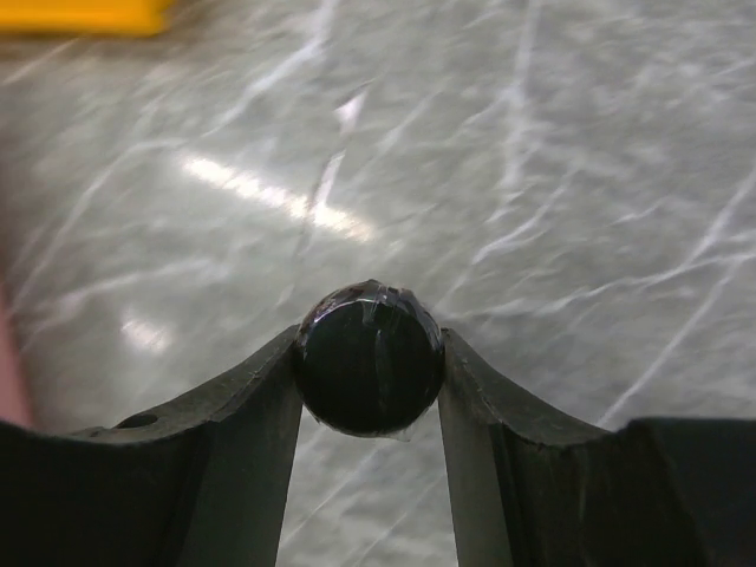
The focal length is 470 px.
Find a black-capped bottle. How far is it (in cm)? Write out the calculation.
Location: (369, 376)
Edge pixels: (368, 280), (368, 436)
Size in pixels = 436 − 280 = 156 px
True size ≈ 4.1 cm
Depth = focal length × true size ÷ size in pixels = 470 × 4.1 ÷ 156 = 12.4 cm
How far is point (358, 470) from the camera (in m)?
0.251
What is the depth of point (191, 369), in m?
0.255
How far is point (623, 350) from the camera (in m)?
0.244
